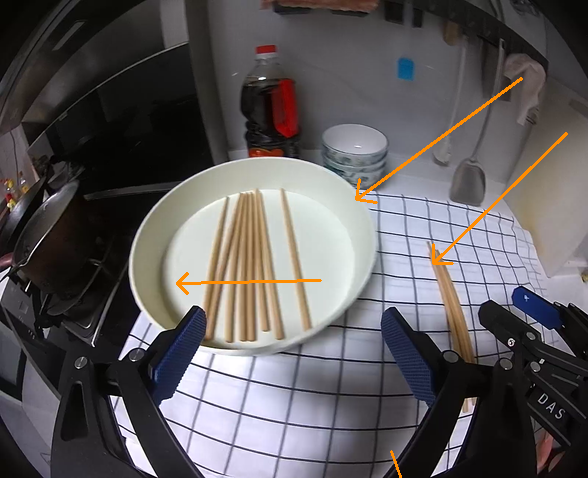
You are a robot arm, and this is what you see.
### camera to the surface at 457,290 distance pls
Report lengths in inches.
10.2

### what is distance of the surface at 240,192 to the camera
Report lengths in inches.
14.3

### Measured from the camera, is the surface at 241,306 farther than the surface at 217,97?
Nope

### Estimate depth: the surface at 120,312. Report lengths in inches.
9.9

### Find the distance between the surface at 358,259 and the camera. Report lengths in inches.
10.1

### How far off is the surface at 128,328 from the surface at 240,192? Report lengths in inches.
11.0

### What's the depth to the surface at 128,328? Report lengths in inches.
9.3

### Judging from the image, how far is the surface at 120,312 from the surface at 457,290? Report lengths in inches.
19.5

